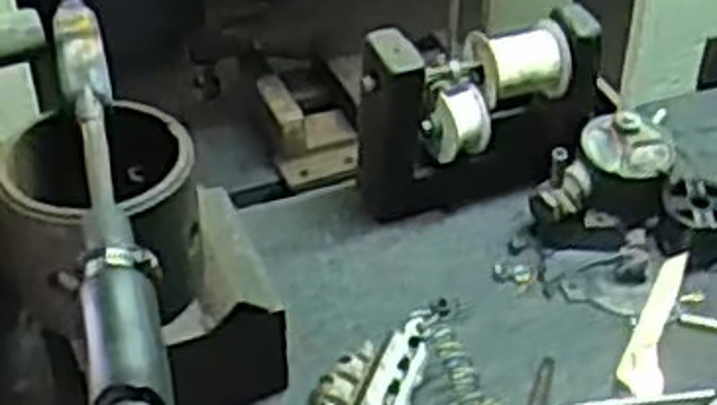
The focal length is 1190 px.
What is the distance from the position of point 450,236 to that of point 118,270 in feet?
1.368

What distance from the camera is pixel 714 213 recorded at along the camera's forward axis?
83.0cm

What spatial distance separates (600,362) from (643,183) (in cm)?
14.5

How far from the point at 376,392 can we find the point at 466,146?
20.7cm

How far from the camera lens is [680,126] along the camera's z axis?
97.7 centimetres

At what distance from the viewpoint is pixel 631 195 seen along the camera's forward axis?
840 mm

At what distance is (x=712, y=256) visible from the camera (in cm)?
84.1

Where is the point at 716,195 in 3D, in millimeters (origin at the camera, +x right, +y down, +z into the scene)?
(257, -5, 840)

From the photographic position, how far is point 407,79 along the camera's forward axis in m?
0.778

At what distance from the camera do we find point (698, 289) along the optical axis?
824mm

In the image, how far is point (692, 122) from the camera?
0.978m

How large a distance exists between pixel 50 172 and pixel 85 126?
0.043 m

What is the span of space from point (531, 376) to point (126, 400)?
1.287 ft

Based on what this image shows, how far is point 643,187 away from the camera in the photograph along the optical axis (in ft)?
2.753

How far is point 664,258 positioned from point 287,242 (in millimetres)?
268

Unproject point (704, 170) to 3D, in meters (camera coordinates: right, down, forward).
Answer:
(0.275, -0.026, 0.931)

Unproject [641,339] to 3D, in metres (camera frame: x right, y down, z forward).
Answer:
(0.188, 0.091, 0.778)

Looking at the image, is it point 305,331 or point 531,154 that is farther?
point 531,154

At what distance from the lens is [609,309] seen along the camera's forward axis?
2.619 ft
